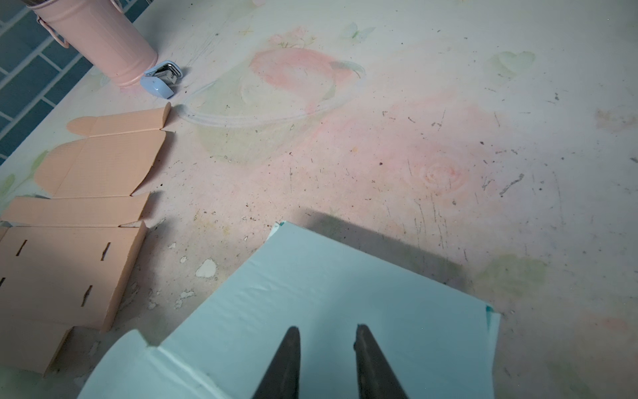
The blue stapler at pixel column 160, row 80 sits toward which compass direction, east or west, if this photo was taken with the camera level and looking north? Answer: west
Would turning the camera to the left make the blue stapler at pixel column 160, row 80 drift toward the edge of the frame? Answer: no
